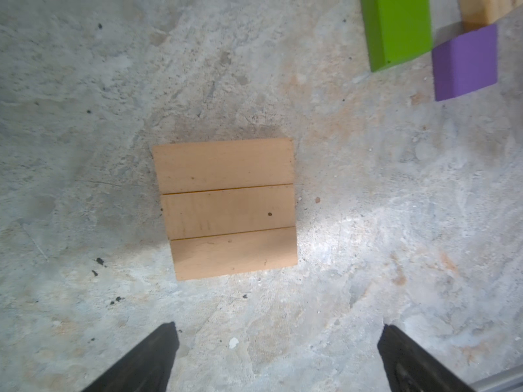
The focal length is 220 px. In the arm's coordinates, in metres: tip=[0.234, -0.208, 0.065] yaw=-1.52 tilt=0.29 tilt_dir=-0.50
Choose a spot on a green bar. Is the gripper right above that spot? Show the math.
Green bar: pixel (398, 23)
Where the gripper would land: (263, 265)
Error right in the picture ≈ 0.071 m
Error up in the picture ≈ 0.135 m
Picture right, in the arm's axes = (cos(yaw), sin(yaw)) = (cos(-1.52), sin(-1.52)) = (0.051, -0.999)
Picture up, in the arm's axes = (-sin(yaw), cos(yaw)) = (0.999, 0.051)
Move = error right × picture right + error up × picture up = 0.071 × (0.051, -0.999) + 0.135 × (0.999, 0.051) = (0.138, -0.064) m
New position = tip + move = (0.234, -0.208) + (0.138, -0.064) = (0.372, -0.272) m
Length of the move = √(0.138² + (-0.064)²) = 0.152 m
Lined up (within 0.02 m)? 0.152 ≥ 0.02, so no
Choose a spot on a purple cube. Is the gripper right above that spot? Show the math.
Purple cube: pixel (465, 57)
Where the gripper would land: (263, 265)
Error right in the picture ≈ 0.115 m
Error up in the picture ≈ 0.122 m
Picture right, in the arm's axes = (cos(yaw), sin(yaw)) = (cos(-1.52), sin(-1.52)) = (0.051, -0.999)
Picture up, in the arm's axes = (-sin(yaw), cos(yaw)) = (0.999, 0.051)
Move = error right × picture right + error up × picture up = 0.115 × (0.051, -0.999) + 0.122 × (0.999, 0.051) = (0.128, -0.109) m
New position = tip + move = (0.234, -0.208) + (0.128, -0.109) = (0.362, -0.317) m
Length of the move = √(0.128² + (-0.109)²) = 0.168 m
Lined up (within 0.02 m)? 0.168 ≥ 0.02, so no
